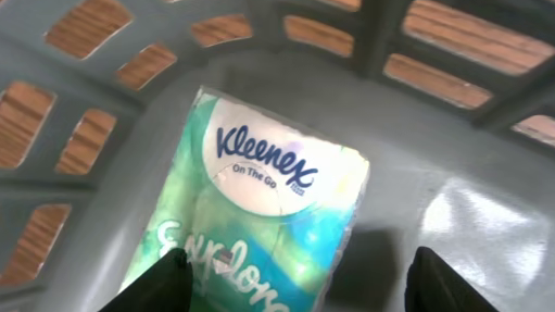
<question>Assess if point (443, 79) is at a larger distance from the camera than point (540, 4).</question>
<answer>Yep</answer>
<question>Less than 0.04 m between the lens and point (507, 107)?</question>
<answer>Nope</answer>
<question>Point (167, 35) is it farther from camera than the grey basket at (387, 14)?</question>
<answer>Yep</answer>
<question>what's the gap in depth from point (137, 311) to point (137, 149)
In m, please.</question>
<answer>0.051</answer>
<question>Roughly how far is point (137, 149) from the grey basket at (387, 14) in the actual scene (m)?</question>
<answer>0.089</answer>
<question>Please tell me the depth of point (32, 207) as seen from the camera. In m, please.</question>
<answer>0.097</answer>
